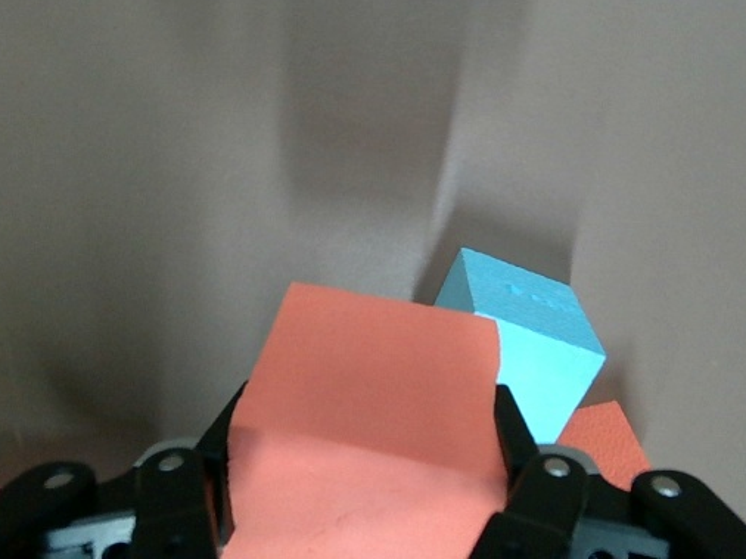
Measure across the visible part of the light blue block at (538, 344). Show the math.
Actual span ~ 8.1 cm
Opposite edges: (468, 249), (580, 401)
Apparent span = sqrt((580 - 468)**2 + (401 - 249)**2) = 189 px
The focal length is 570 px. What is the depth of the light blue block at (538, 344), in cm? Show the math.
Distance = focal length * actual span / apparent span = 570 * 8.1 / 189 = 24.4 cm
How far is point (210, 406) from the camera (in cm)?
30.2
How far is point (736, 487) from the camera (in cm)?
33.2
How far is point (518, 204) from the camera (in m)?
0.265
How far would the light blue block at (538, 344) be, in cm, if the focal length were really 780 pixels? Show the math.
Distance = focal length * actual span / apparent span = 780 * 8.1 / 189 = 33.4 cm
